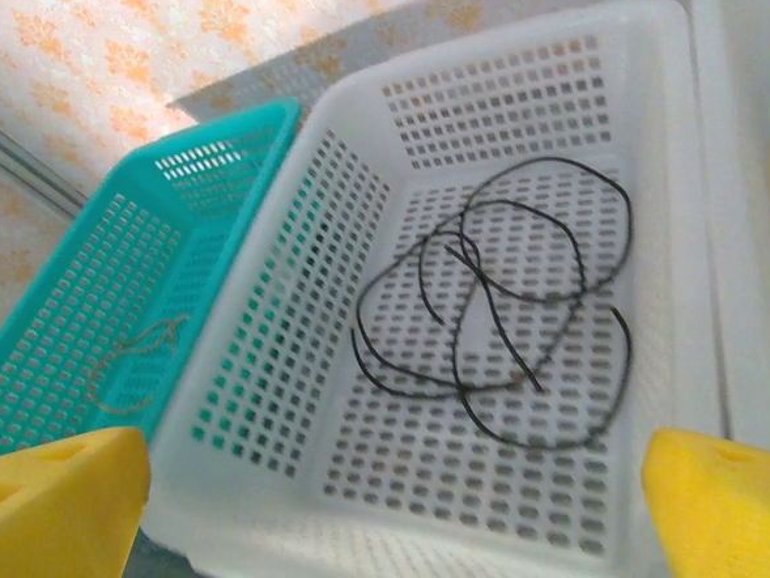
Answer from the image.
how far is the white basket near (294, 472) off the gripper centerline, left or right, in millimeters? Left: 65 mm
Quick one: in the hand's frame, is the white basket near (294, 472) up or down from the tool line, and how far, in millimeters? Down: 193 mm
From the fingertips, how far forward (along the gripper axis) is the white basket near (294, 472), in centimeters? 16.5 cm
